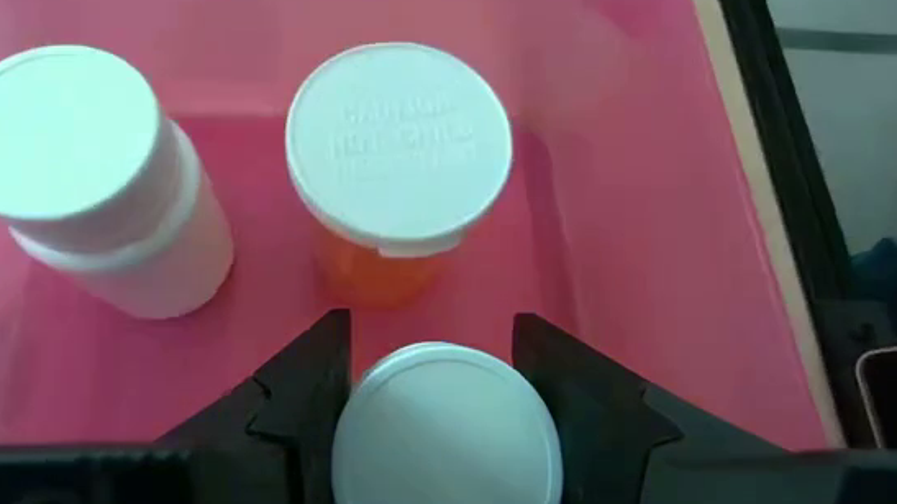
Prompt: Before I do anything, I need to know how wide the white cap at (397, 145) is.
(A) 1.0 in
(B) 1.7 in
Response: B

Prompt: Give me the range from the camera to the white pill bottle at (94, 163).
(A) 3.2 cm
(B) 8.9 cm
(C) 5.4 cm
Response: B

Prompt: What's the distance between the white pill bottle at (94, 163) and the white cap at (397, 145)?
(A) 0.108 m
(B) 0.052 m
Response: B

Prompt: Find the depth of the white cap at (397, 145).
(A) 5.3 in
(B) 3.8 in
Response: B

